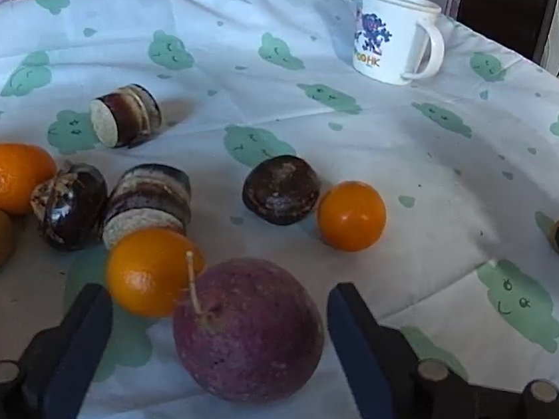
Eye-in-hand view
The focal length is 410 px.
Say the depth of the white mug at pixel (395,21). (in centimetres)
about 36.2 cm
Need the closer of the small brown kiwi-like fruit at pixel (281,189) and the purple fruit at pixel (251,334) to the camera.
the purple fruit
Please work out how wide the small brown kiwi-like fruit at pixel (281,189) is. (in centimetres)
about 3.8 cm
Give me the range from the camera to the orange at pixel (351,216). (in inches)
about 7.3 in
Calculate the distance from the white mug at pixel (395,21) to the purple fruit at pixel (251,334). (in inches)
about 14.5 in
